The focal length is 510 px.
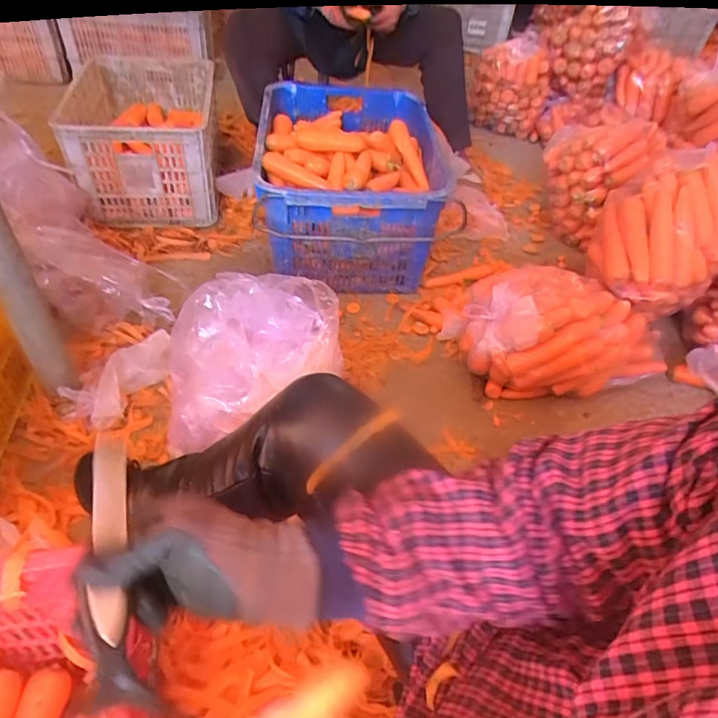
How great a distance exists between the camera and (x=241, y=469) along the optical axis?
0.553 m

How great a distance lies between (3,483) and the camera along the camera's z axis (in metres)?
0.830

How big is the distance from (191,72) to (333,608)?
1623mm

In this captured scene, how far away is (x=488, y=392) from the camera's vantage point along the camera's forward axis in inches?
40.64

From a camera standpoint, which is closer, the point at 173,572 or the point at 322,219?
the point at 173,572

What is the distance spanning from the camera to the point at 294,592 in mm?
324

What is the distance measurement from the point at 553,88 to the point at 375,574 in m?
2.291

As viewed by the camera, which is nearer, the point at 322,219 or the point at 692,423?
the point at 692,423

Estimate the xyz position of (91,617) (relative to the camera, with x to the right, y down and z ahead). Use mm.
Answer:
(-161, 155, 306)

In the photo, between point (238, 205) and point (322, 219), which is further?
point (238, 205)

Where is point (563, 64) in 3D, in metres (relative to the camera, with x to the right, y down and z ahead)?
(0.805, -1.155, 2.002)

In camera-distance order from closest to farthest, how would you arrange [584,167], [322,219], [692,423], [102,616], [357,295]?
[692,423], [102,616], [322,219], [357,295], [584,167]

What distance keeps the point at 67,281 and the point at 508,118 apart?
175.0cm

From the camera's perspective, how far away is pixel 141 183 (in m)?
1.297

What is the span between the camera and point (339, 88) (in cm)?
153.9

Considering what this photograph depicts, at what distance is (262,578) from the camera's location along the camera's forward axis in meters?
0.323

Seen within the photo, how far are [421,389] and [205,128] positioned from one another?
0.820 metres

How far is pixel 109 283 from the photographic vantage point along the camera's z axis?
3.376 ft

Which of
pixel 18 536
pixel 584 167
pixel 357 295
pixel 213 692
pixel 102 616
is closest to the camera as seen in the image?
pixel 102 616

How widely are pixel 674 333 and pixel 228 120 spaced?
1.498m

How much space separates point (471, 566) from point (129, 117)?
5.837ft

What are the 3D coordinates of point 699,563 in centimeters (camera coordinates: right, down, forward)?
(14.2, 8.5, 21.2)

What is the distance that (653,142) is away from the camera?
157.0 centimetres
